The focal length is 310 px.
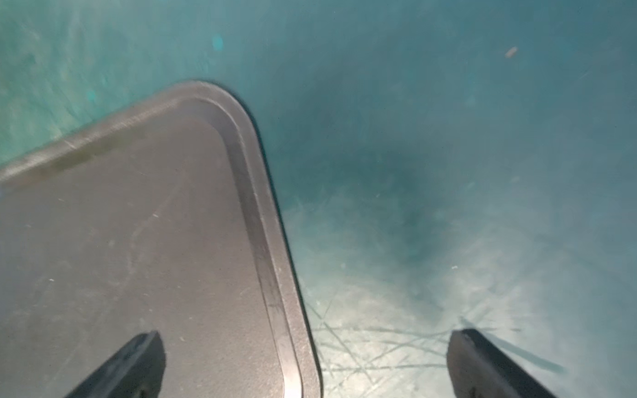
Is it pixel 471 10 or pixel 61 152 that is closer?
pixel 471 10

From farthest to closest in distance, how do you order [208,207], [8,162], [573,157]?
[8,162] > [208,207] > [573,157]

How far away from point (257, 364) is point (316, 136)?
123 mm

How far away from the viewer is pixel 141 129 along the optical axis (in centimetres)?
18.7

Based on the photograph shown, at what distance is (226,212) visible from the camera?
0.18 metres

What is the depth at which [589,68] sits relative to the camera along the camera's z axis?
0.475 feet

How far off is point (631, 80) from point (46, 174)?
0.33 meters

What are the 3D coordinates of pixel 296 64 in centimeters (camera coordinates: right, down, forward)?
(-1.3, -7.0, 16.9)

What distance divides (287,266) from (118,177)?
123 millimetres

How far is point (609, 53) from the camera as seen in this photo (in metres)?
0.14

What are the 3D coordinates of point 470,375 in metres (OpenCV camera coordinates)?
(0.040, 0.044, 0.088)

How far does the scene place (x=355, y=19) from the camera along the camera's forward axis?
16.3 cm

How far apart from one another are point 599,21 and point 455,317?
141 mm

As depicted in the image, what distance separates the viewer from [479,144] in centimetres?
15.3

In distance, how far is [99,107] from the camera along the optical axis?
193 millimetres

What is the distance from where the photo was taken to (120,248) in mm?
190

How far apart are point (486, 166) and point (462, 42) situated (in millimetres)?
58

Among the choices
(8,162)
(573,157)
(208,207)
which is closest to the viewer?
(573,157)

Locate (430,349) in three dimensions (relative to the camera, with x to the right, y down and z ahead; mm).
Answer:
(54, 68, 159)

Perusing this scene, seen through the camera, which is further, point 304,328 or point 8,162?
point 8,162

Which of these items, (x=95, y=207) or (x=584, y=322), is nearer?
(x=584, y=322)

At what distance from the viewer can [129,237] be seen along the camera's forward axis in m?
0.19

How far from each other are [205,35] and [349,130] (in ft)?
0.34
